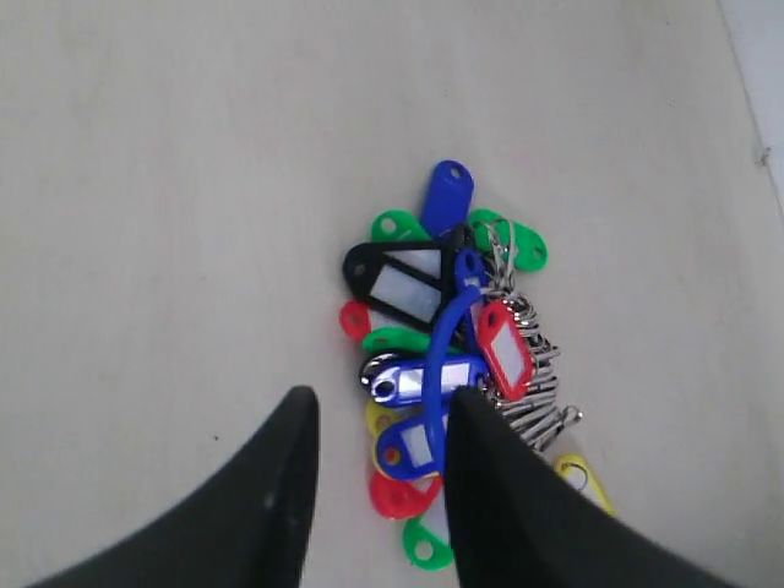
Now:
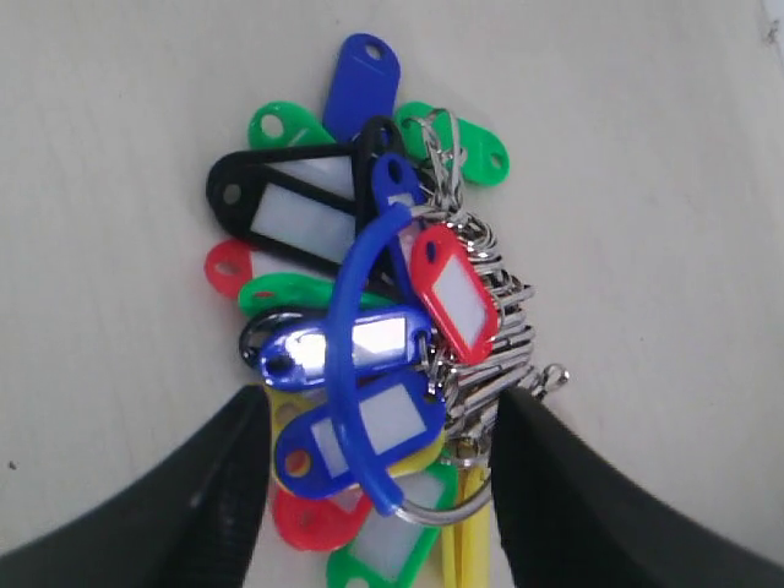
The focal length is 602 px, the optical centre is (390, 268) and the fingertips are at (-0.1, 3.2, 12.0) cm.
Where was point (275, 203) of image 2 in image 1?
[387, 278]
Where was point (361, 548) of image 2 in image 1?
[429, 519]
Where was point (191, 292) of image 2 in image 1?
[329, 334]
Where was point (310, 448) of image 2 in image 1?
[399, 447]
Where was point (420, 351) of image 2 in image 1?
[478, 388]
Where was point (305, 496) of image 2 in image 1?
[395, 479]
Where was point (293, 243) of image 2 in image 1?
[397, 306]
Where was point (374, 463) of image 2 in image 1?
[445, 459]
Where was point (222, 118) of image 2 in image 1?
[353, 211]
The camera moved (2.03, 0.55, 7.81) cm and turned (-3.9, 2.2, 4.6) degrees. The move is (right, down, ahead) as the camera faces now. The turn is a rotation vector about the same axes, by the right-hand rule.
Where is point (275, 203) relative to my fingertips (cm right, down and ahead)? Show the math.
Same point in image 1: (387, 278)
Lens distortion: small
With the camera's turn undone = (387, 278) rotated by (3.9, -2.2, -4.6) degrees = (363, 238)
Disparity in x = 363 - 275 = 88 px
Pixels from centre = 363 - 390 = -27 px
Depth = (focal length · move right - pixels from centre · move ahead) / disparity = (602 · 2.03 - (-27) · 7.81) / 88 = (1222.06 - (-210.87)) / 88 = 1432.93 / 88 = 16.3 cm
Right of the camera = (x - centre x) · depth / focal length = (275 - 390) · 16.3 / 602 = -3.1 cm
Down from the camera = (y - centre y) · depth / focal length = (203 - 268) · 16.3 / 602 = -1.8 cm
From the fingertips = (right, down, depth) - fingertips = (-3.1, -1.8, 16.3) - (-0.1, 3.2, 12.0) = (-3.0, -5.0, 4.3) cm
If I closed now, would that point be between the fingertips? no
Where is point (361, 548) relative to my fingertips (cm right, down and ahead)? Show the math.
Same point in image 1: (429, 519)
Lens distortion: small
With the camera's turn undone = (429, 519) rotated by (3.9, -2.2, -4.6) degrees = (423, 469)
Disparity in y = 469 - 548 = -79 px
Pixels from centre = 469 - 268 = 201 px
Depth = (focal length · move down - pixels from centre · move ahead) / disparity = (602 · 0.55 - 201 · 7.81) / (-79) = (331.1 - 1569.81) / (-79) = -1238.71 / (-79) = 15.7 cm
Right of the camera = (x - centre x) · depth / focal length = (361 - 390) · 15.7 / 602 = -0.8 cm
Down from the camera = (y - centre y) · depth / focal length = (548 - 268) · 15.7 / 602 = 7.3 cm
From the fingertips = (right, down, depth) - fingertips = (-0.8, 7.3, 15.7) - (-0.1, 3.2, 12.0) = (-0.7, 4.1, 3.7) cm
If I closed now, would that point be between the fingertips? no
